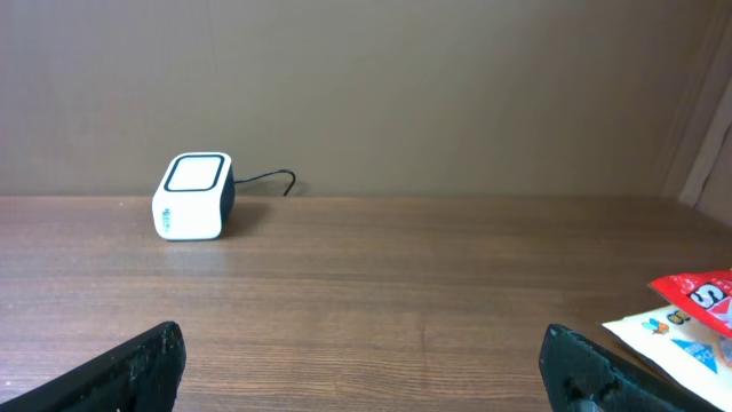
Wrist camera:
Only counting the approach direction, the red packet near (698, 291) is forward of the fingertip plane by 16.0 centimeters.
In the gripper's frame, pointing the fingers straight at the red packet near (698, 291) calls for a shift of 25.8 centimeters to the right and 10.7 centimeters down.
